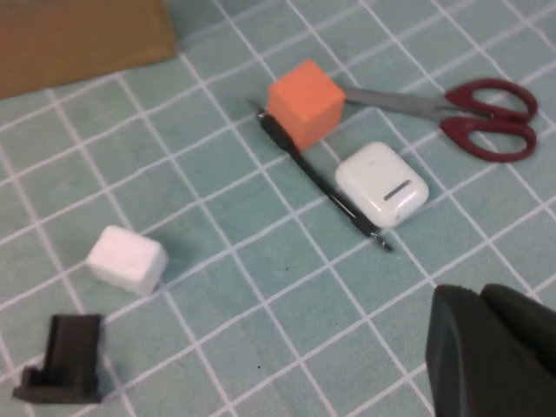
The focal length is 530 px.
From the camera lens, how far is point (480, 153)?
358mm

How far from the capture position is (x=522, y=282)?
1.077 feet

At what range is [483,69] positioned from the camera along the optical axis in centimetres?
39.0

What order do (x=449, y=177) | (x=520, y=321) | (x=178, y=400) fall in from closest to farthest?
(x=520, y=321), (x=178, y=400), (x=449, y=177)

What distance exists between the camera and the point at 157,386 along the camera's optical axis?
0.990 feet

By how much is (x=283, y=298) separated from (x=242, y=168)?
0.09 m

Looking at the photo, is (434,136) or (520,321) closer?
(520,321)

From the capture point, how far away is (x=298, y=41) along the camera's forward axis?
1.309ft

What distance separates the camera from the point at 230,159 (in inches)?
14.16

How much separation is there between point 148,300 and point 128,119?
132 millimetres

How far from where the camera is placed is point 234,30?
40.3cm

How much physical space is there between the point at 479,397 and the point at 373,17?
387 mm

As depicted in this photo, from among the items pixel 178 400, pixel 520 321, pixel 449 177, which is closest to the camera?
pixel 520 321

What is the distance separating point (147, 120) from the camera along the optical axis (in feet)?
1.22

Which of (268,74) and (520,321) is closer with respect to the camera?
(520,321)

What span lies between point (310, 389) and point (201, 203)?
13.5cm

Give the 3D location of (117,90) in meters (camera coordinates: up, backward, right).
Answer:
(0.093, -0.381, -0.113)

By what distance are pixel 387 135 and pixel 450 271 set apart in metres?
0.10

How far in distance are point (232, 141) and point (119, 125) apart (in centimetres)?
8.0

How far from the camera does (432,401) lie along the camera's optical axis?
0.983 feet

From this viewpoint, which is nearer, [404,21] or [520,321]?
[520,321]

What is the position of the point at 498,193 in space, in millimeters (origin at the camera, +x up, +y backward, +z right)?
(18, -352, 148)

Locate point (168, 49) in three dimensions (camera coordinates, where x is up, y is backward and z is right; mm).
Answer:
(123, -383, -77)
